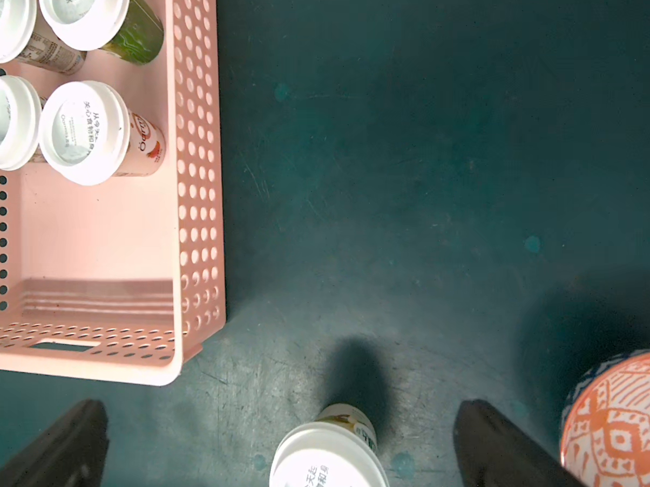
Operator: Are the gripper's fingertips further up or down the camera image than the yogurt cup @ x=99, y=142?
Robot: down
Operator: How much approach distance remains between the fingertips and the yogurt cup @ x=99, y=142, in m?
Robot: about 0.193m
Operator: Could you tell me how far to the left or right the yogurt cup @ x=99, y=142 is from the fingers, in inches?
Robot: left by 5.0in
